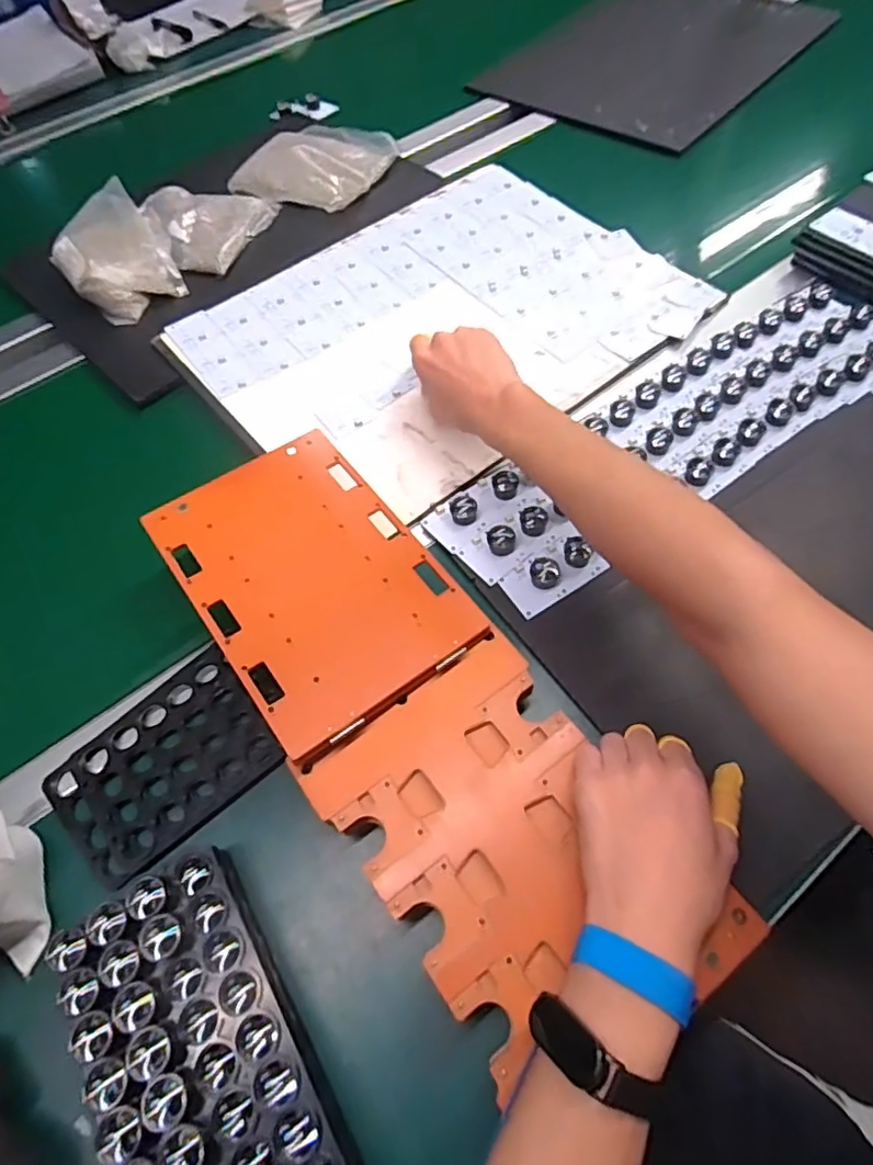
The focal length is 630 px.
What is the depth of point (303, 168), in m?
0.799
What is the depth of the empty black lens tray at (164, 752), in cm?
44.6
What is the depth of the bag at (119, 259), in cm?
71.7
